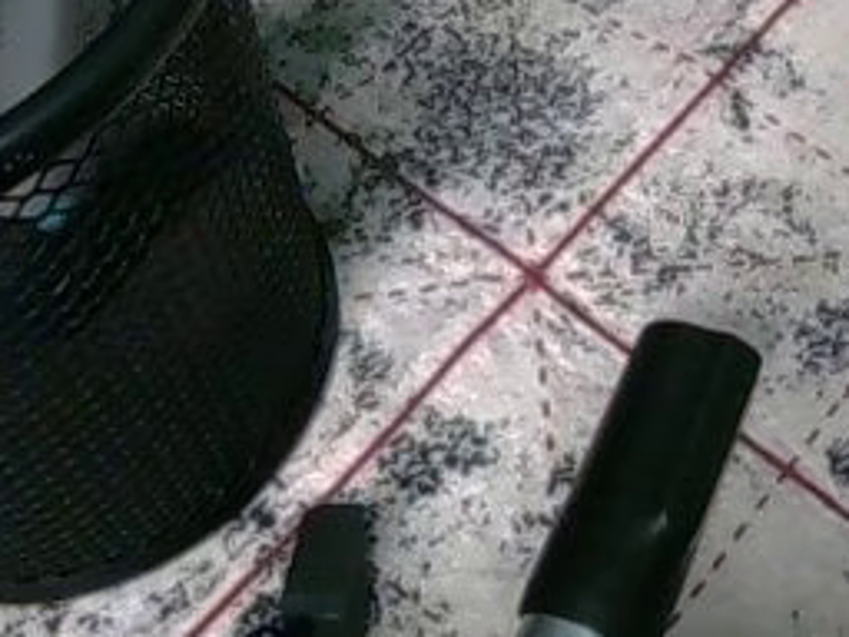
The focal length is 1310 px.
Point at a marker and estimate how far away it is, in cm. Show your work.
Location: (611, 572)
Endpoints: (538, 564), (668, 616)
Size in pixels = √((668 - 538)² + (616 - 564)²) = 140 px
Physical size ≈ 1.7 cm
Distance from the camera = focal length · physical size / size in pixels = 1310 · 1.7 / 140 = 15.9 cm
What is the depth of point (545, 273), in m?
0.206
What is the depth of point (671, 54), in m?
0.231
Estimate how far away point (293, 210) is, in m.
0.179
